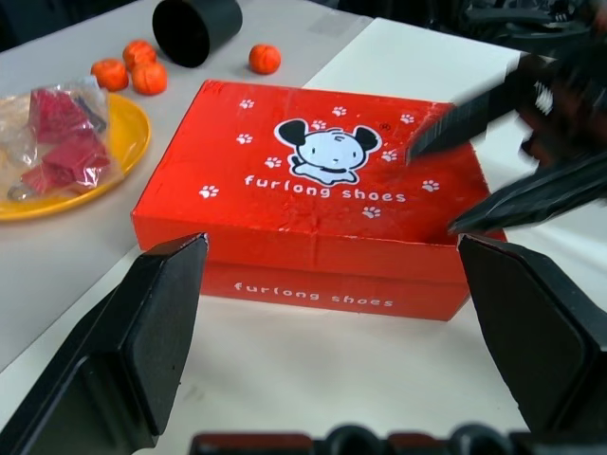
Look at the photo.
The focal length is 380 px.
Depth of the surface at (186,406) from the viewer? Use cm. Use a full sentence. In this image, the depth of the surface at (186,406) is roughly 21.7 cm.
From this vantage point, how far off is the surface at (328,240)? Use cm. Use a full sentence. The surface at (328,240) sits 20.6 cm from the camera.
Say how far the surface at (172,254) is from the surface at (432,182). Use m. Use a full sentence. Measured in 3D, the distance from the surface at (172,254) to the surface at (432,182) is 0.195 m.
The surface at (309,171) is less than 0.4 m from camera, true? yes
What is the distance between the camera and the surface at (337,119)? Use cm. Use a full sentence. The distance between the lens and the surface at (337,119) is 27.7 cm.
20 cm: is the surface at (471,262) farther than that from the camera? no
